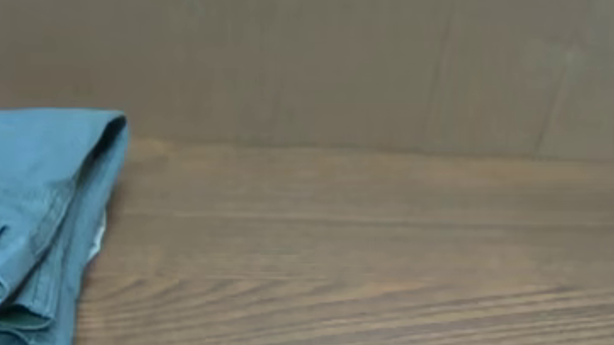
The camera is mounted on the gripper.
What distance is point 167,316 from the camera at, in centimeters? 35.2 centimetres
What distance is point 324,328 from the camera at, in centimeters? 35.5 centimetres
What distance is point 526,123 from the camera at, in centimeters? 64.0 centimetres
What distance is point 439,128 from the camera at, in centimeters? 63.3 centimetres
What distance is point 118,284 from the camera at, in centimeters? 37.6 centimetres
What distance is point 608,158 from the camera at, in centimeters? 67.3 centimetres
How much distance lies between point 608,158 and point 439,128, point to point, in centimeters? 22.5 centimetres
